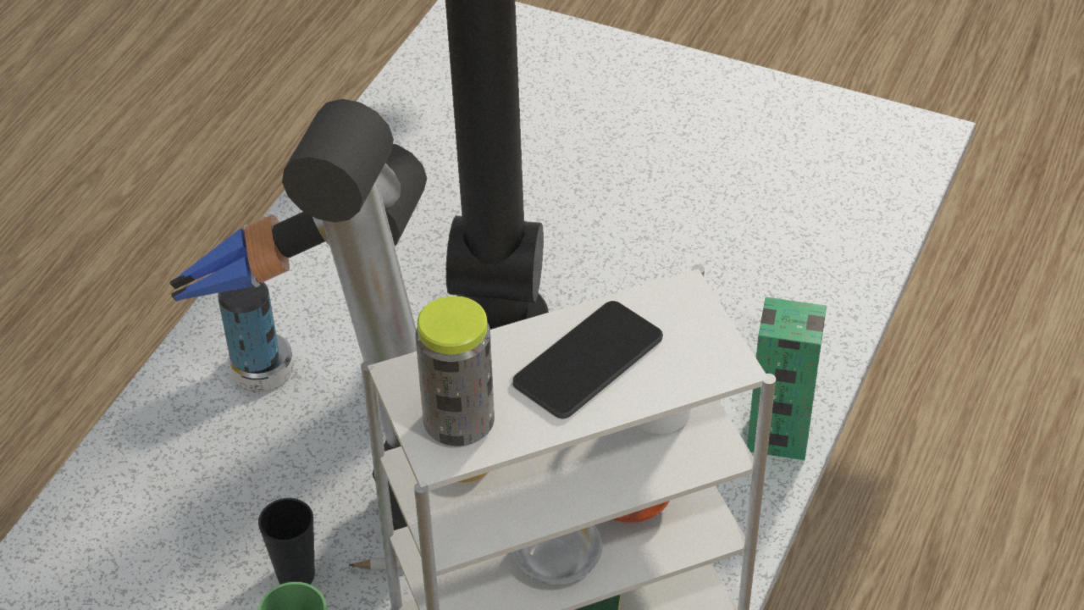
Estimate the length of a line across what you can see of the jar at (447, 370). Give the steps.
Physical size ≈ 7.0 cm
Edges: (419, 373), (491, 367)
Apparent size = √((491 - 419)² + (373 - 367)²) = 72 px
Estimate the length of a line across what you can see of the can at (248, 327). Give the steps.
Physical size ≈ 6.4 cm
Edges: (224, 333), (273, 323)
Apparent size = √((273 - 224)² + (333 - 323)²) = 50 px
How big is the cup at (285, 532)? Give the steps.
Physical size ≈ 10.3 cm
Edges: (285, 498), (287, 582)
Apparent size = √((287 - 285)² + (582 - 498)²) = 84 px
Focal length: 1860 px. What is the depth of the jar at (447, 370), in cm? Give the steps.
Distance from the camera = focal length × physical size / apparent size = 1860 × 7.0 / 72 = 180.8 cm
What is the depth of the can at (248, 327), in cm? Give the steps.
Distance from the camera = focal length × physical size / apparent size = 1860 × 6.4 / 50 = 238.1 cm
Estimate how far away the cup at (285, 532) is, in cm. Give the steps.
Distance from the camera = focal length × physical size / apparent size = 1860 × 10.3 / 84 = 228.1 cm
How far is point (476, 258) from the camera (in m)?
2.416
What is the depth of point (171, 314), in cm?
355.1
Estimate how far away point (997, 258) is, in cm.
362.4
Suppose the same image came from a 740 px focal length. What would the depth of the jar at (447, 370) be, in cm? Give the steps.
Distance from the camera = focal length × physical size / apparent size = 740 × 7.0 / 72 = 71.9 cm
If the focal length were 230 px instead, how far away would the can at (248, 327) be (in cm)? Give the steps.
Distance from the camera = focal length × physical size / apparent size = 230 × 6.4 / 50 = 29.4 cm
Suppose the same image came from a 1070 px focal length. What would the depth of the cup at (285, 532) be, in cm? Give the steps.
Distance from the camera = focal length × physical size / apparent size = 1070 × 10.3 / 84 = 131.2 cm
